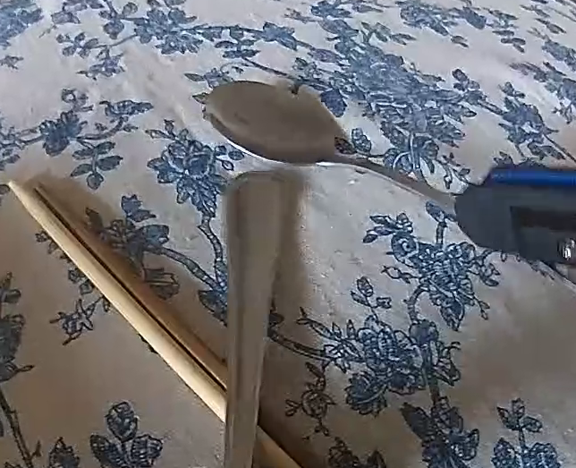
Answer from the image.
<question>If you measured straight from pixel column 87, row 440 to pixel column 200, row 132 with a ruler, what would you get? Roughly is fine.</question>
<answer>118 millimeters</answer>
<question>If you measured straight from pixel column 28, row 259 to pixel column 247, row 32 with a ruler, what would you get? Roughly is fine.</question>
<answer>151 millimeters</answer>
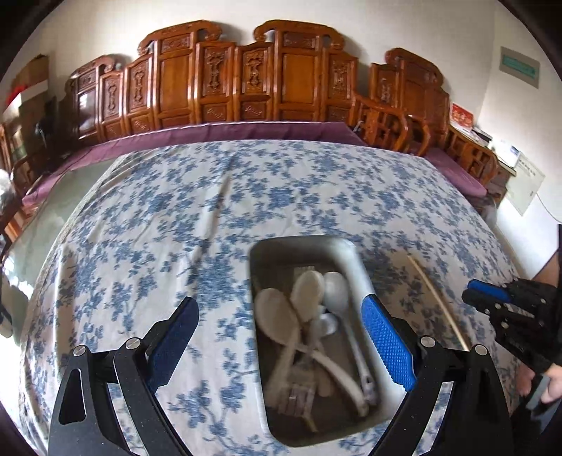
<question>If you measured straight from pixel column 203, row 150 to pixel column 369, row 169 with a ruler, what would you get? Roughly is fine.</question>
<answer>432 millimeters</answer>
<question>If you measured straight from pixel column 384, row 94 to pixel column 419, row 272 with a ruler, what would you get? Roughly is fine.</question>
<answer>1261 millimeters</answer>
